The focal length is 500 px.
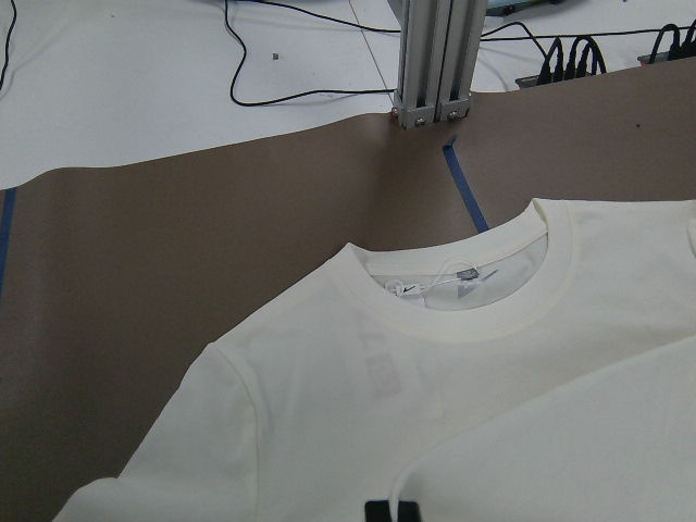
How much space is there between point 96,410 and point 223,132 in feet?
1.30

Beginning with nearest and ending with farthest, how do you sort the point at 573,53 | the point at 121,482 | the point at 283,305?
1. the point at 121,482
2. the point at 283,305
3. the point at 573,53

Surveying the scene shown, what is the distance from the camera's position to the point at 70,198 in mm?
449

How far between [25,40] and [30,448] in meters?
0.69

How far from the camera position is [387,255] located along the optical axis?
1.332 ft

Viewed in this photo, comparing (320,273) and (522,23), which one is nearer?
(320,273)

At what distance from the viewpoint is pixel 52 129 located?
2.143ft

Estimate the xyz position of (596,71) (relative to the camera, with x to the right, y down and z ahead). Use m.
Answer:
(0.289, -0.220, 0.587)

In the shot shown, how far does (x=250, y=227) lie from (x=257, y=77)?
35.4 cm

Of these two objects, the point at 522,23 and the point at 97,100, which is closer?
the point at 97,100

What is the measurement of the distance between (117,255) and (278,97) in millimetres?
348

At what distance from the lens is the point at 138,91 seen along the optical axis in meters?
0.69

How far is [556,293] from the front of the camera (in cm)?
38.2

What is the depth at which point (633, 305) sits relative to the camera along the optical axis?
14.74 inches

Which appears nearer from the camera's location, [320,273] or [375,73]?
[320,273]

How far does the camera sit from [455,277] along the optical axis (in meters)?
0.39

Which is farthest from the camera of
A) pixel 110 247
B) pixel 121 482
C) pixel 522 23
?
pixel 522 23

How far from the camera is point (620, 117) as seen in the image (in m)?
0.48

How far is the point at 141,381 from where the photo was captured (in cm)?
35.8

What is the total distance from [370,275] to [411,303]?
3.9cm

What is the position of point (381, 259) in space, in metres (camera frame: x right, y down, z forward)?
(0.026, 0.000, 0.404)

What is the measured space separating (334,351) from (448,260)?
11.8cm

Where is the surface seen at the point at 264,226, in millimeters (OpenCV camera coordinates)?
(-72, -28, 428)
